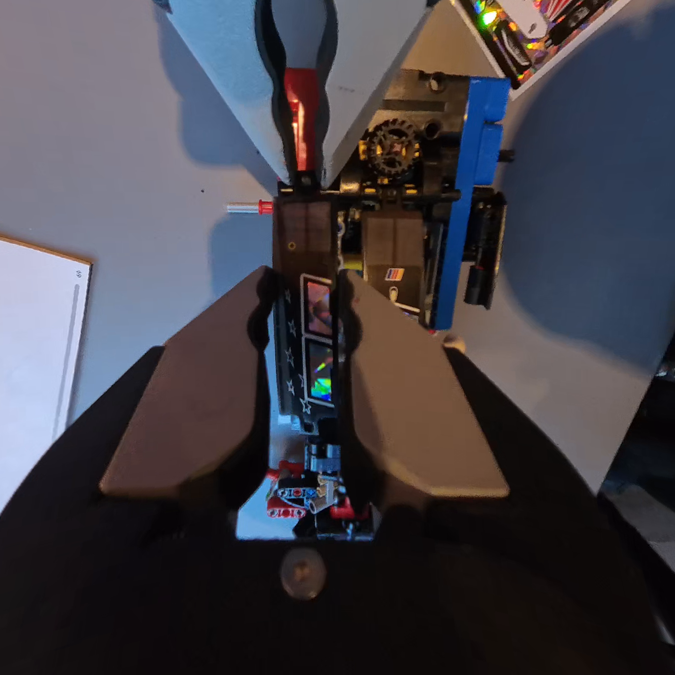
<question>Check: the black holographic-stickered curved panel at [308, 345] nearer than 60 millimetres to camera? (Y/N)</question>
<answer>N</answer>
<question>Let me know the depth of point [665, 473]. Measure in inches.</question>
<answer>10.7 inches</answer>
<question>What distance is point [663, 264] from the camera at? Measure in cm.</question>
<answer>23.4 centimetres</answer>
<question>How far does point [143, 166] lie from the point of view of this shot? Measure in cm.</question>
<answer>17.4 centimetres</answer>
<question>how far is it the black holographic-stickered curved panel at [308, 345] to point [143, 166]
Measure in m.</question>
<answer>0.127 metres</answer>
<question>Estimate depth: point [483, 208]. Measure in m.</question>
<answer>0.156 metres</answer>
